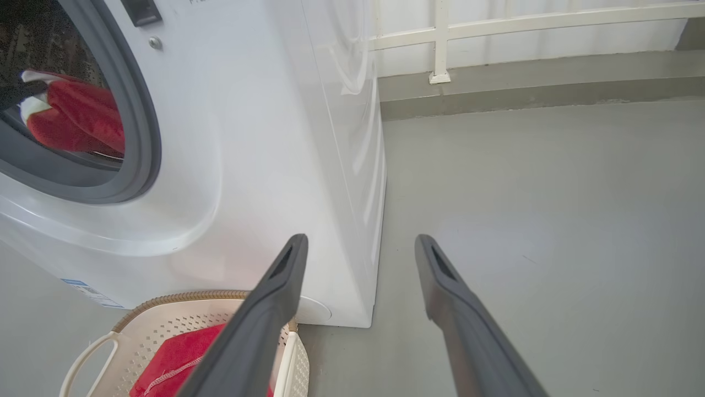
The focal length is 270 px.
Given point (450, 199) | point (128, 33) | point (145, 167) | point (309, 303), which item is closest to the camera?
point (128, 33)

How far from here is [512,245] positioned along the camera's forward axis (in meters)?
0.513

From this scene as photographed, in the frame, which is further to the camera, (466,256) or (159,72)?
(466,256)

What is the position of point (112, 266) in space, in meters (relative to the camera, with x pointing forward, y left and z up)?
(0.401, 0.365, -0.104)

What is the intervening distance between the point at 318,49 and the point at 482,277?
452 mm

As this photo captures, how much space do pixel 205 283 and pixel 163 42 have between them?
0.318 m

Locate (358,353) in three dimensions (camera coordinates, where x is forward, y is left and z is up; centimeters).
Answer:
(41.9, -1.2, -24.3)

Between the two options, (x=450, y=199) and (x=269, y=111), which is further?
(x=450, y=199)

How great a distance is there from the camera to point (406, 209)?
63.9 cm

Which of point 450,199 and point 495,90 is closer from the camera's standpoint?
point 450,199

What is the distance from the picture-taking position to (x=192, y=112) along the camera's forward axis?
219 millimetres

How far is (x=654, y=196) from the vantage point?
528mm

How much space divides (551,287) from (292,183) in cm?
46.5

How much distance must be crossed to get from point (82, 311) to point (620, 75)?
5.347 ft

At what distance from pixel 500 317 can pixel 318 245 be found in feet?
1.088

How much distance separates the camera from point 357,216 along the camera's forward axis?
1.129 feet

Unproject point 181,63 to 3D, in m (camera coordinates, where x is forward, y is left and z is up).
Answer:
(0.191, 0.122, 0.097)

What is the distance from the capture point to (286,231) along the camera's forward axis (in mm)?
280

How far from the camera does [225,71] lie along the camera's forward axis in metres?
0.176

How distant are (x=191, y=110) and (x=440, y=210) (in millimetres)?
531

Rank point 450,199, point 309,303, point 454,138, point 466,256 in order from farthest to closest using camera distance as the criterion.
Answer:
point 454,138, point 450,199, point 466,256, point 309,303

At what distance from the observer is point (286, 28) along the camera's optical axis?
161 millimetres

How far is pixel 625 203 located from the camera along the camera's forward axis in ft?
1.745
